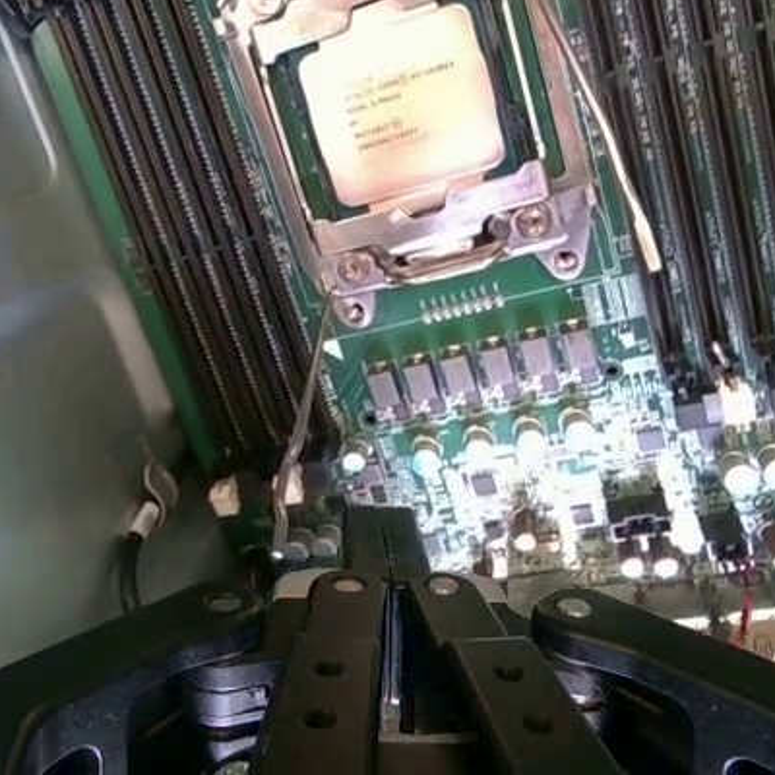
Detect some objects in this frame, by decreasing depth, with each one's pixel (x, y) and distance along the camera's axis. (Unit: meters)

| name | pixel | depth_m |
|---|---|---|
| silver cylindrical capacitor | [299, 543] | 0.239 |
| silver cylindrical capacitor | [326, 543] | 0.235 |
| silver cylindrical capacitor | [355, 454] | 0.216 |
| silver cylindrical capacitor | [427, 460] | 0.212 |
| silver cylindrical capacitor | [477, 440] | 0.208 |
| black cable | [128, 551] | 0.204 |
| silver cylindrical capacitor | [580, 434] | 0.199 |
| silver cylindrical capacitor | [741, 477] | 0.194 |

